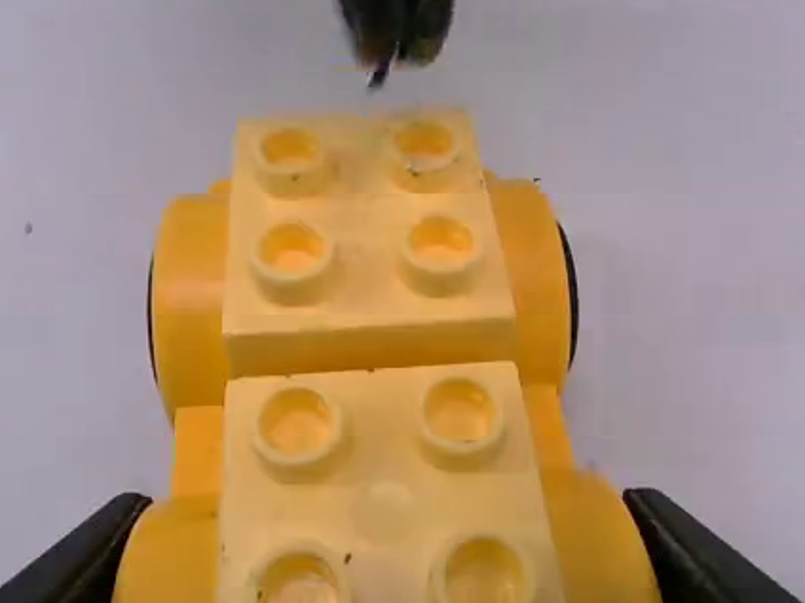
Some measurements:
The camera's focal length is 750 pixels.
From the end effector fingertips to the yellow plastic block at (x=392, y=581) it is 1 inch.
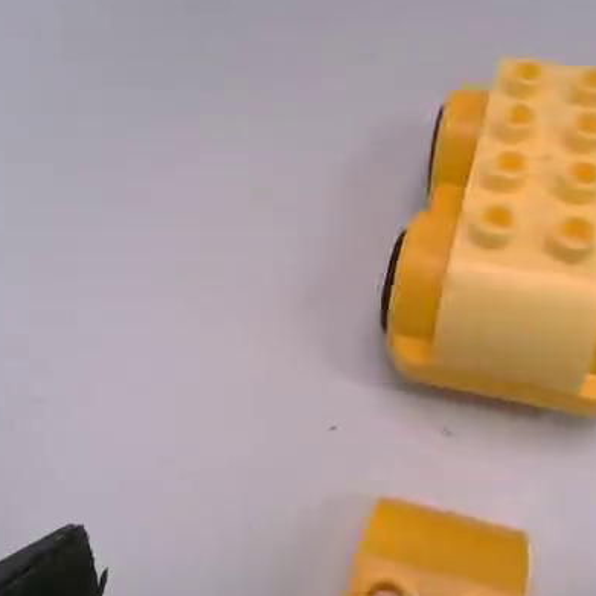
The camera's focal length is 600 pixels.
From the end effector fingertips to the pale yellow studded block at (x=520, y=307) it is 2 inches.
